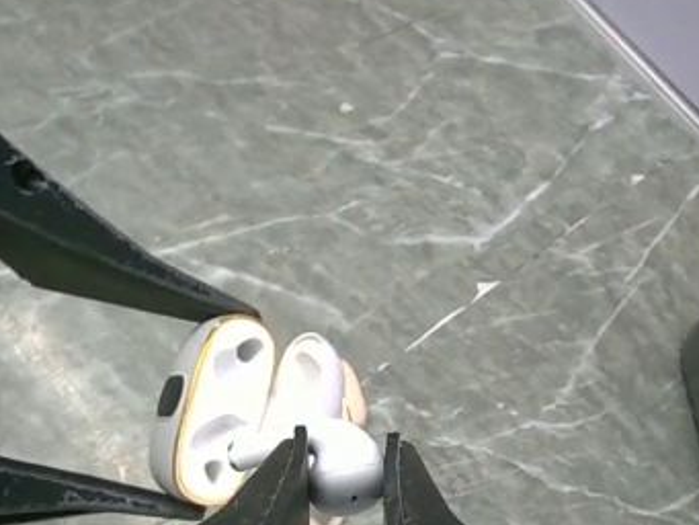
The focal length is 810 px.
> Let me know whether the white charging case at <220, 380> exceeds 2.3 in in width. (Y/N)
N
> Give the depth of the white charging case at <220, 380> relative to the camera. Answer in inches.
Approx. 8.7 in
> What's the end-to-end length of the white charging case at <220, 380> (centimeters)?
Approx. 5.1 cm
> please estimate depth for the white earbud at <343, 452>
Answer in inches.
Approx. 5.8 in
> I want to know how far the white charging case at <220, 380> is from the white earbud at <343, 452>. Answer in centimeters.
Approx. 8.2 cm
